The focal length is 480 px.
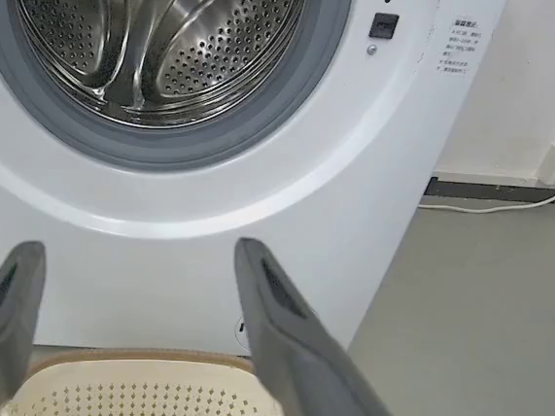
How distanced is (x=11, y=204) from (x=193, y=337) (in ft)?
0.989

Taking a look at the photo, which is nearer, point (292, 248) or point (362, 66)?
point (362, 66)

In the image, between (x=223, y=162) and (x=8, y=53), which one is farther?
(x=223, y=162)

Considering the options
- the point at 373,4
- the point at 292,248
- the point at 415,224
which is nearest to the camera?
the point at 373,4

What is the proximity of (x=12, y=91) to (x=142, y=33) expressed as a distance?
0.375 meters

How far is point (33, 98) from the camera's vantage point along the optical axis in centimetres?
43.1

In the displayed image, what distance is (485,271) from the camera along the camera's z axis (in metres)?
1.043

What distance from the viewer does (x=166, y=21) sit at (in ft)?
2.486

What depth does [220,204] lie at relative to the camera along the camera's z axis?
0.541 m

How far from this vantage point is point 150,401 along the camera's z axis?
513 millimetres

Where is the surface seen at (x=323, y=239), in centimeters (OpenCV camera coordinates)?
(4.9, 3.8, 57.7)

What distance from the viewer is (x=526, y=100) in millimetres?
1176

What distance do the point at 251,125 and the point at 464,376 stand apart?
54.3cm

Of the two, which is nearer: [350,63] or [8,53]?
[8,53]

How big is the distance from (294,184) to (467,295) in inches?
22.15

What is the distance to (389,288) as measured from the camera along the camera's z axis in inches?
36.72

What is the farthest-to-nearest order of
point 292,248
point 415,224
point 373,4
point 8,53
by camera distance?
point 415,224
point 292,248
point 373,4
point 8,53

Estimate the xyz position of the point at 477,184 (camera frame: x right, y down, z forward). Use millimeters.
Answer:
(457, -53, 1265)

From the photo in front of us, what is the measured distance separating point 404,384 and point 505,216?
0.647m

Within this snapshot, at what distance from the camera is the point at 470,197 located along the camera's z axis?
1.283 m

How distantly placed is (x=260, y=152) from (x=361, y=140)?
10.0 centimetres

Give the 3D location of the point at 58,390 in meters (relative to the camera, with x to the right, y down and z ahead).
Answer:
(-0.232, 0.199, 0.465)

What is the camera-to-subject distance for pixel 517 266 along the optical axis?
1.078 m
